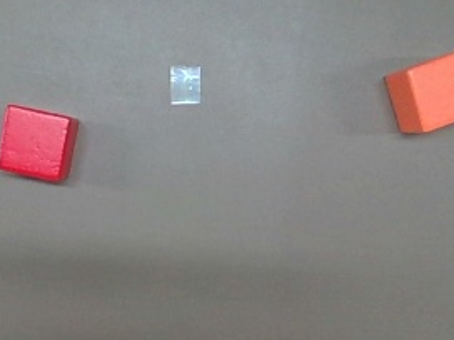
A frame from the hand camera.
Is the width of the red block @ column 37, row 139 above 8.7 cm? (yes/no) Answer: no
